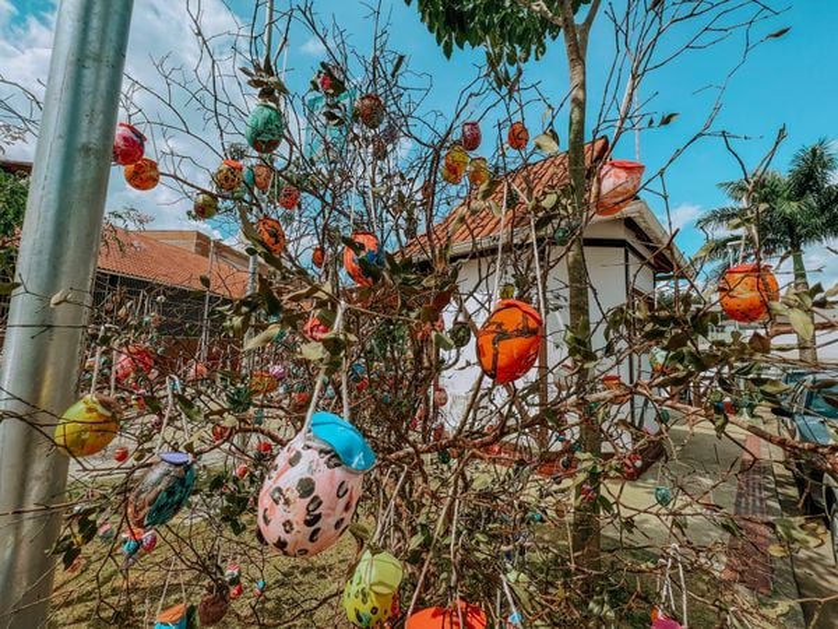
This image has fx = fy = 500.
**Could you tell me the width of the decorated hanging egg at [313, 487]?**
49 millimeters, roughly.

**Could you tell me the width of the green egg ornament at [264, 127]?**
47 millimeters, roughly.

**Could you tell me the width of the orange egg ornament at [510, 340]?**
41 millimeters, roughly.

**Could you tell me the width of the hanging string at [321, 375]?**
3 millimeters, roughly.

